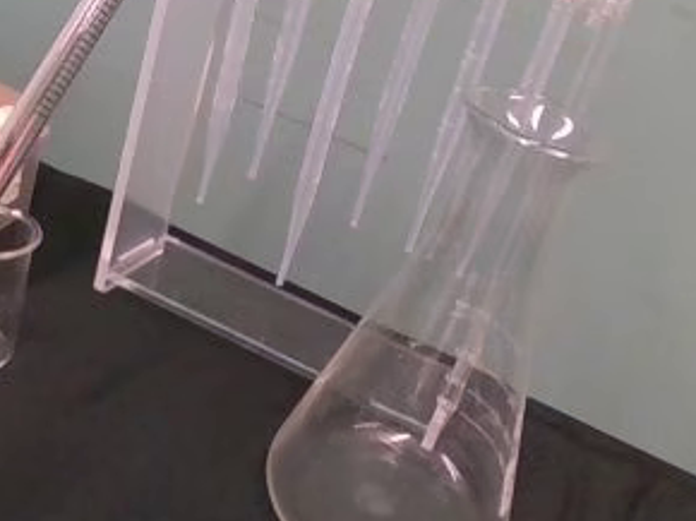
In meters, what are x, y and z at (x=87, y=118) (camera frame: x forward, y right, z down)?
(0.776, -0.209, -0.115)

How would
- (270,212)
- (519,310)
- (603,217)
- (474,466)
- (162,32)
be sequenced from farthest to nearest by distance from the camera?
(270,212)
(603,217)
(162,32)
(474,466)
(519,310)

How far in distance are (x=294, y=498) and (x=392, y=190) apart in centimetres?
37.7

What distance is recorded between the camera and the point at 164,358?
14.54 inches

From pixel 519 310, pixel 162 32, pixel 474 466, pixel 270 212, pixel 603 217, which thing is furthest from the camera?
pixel 270 212

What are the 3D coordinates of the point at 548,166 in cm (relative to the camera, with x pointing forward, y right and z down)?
(24.8, 5.3, -2.5)

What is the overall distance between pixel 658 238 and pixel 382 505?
38.6 cm

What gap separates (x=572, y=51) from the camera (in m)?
0.315

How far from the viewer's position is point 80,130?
2.570ft

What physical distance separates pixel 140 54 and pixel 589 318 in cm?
39.3

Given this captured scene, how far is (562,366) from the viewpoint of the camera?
68.4 centimetres

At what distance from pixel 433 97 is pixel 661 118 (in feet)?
0.492

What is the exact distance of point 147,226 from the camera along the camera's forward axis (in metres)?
0.406

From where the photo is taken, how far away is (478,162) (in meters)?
0.256

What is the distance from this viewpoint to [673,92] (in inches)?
23.36

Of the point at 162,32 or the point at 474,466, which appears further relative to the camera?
the point at 162,32

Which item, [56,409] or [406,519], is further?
[56,409]

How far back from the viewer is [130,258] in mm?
400

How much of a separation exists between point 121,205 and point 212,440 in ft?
0.338

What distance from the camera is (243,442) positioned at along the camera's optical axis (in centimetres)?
34.1

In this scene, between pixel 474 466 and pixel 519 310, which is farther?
pixel 474 466

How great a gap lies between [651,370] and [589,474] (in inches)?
11.78

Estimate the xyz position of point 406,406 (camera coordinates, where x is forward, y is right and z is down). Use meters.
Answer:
(0.309, 0.020, 0.048)
